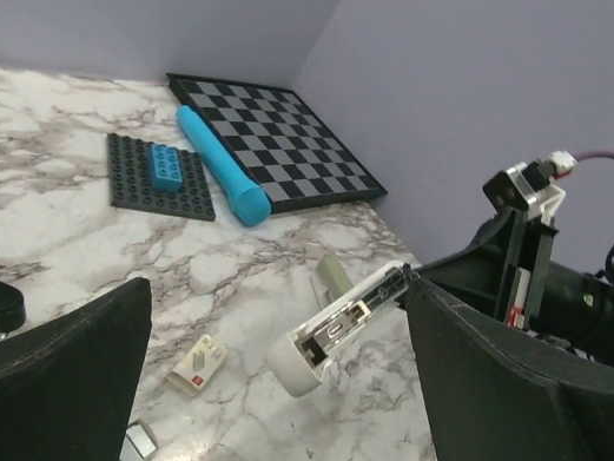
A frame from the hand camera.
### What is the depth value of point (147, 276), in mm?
476 mm

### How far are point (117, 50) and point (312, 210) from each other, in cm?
38.0 cm

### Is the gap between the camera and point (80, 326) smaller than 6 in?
Yes

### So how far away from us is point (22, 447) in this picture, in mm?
78 mm

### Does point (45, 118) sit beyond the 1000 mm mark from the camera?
No

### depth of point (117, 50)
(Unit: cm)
68.0 cm

